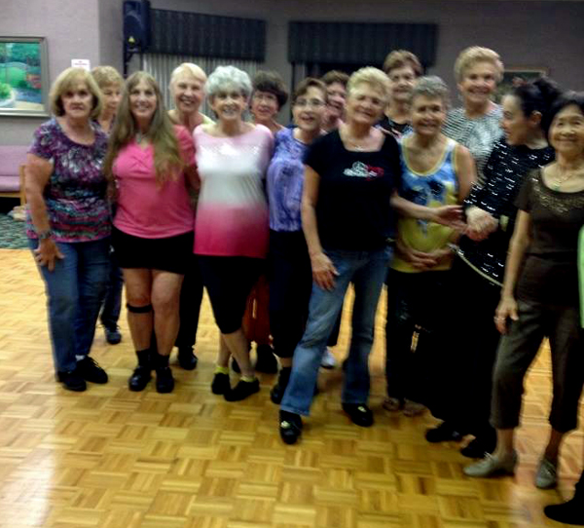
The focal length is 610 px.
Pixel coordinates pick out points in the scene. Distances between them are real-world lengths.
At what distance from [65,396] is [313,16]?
6.50 meters

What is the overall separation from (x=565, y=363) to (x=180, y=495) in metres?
1.34

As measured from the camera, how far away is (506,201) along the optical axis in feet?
6.87

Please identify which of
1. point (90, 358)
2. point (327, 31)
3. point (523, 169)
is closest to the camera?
point (523, 169)

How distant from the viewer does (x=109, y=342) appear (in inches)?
134

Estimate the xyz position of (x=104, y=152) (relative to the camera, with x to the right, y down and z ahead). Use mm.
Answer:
(-815, -485, 2635)

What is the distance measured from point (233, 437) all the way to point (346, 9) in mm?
6745

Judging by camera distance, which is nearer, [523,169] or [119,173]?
[523,169]

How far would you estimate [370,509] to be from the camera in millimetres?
2008

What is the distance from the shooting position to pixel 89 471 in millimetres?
2158

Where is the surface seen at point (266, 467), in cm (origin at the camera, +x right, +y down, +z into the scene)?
(-10, 75, 223)

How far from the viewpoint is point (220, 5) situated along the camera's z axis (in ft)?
25.2

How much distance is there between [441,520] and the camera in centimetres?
197

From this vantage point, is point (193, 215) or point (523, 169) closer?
point (523, 169)

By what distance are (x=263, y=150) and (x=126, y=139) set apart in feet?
1.95

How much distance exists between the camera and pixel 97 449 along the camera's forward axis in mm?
2303

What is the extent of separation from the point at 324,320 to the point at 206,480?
2.39 feet

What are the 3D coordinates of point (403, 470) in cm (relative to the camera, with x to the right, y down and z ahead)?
(42, 77, 226)

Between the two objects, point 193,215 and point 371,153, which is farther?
point 193,215

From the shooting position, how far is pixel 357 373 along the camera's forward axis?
8.46 ft

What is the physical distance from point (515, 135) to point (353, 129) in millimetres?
565

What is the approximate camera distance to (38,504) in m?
1.96

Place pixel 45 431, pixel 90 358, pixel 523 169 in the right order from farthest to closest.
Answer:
pixel 90 358 → pixel 45 431 → pixel 523 169
